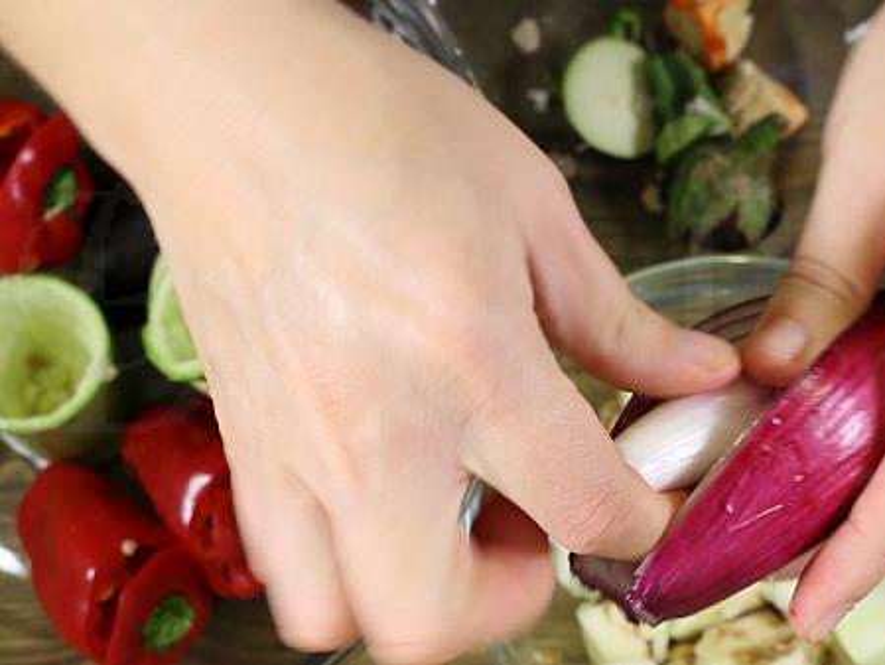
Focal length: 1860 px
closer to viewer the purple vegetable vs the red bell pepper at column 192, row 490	purple vegetable
